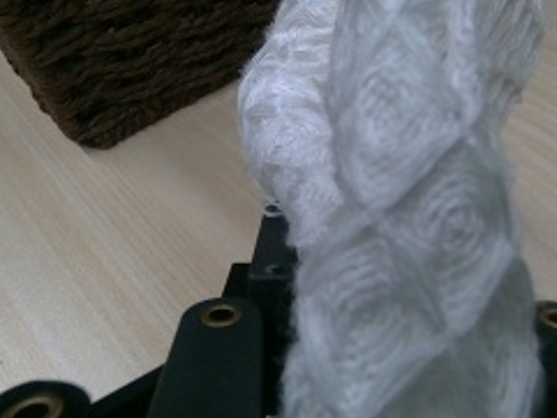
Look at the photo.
measured depth of the cloth at 400,153 (centimetres):
6.3
point 551,204 distance from lens (centimetres):
17.9
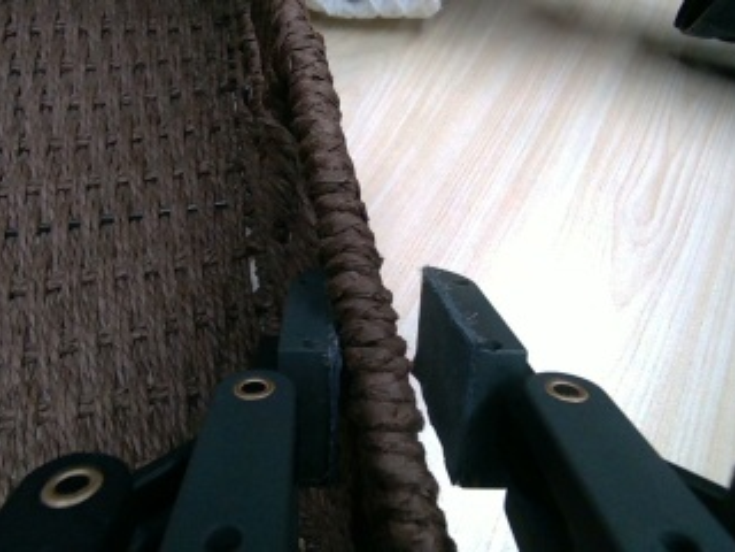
measured depth of point 534,79 (centimetres):
29.5
point 481,235 distance from lens (centimetres):
23.7
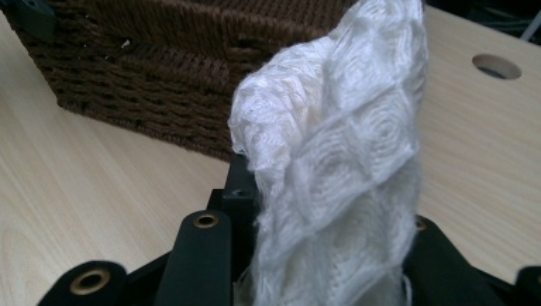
measured depth of the cloth at 336,164 (centimetres):
6.3
the basket at 195,71 distance from lens (centimetres):
19.1
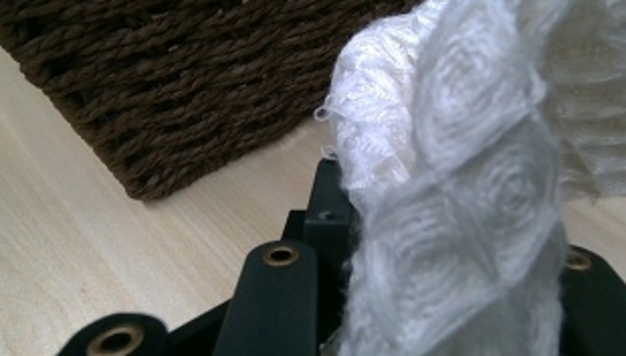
measured depth of the white cloth at 524,114 (centimetres):
5.3
point 285,55 distance from lens (centimetres):
17.4
